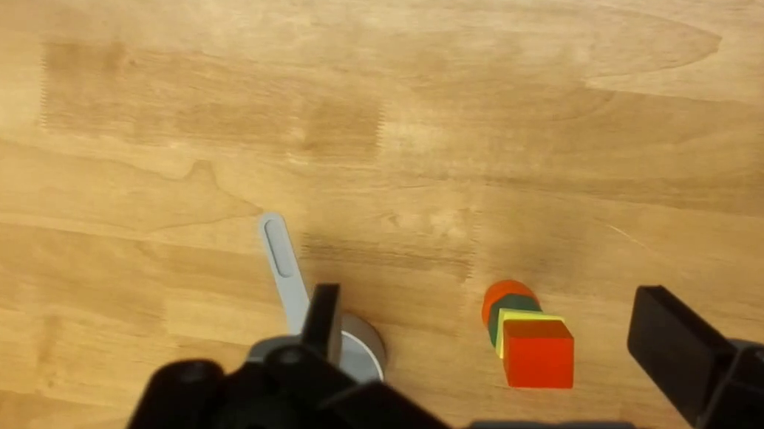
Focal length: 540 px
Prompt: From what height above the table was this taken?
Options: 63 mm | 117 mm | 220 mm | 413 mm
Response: 413 mm

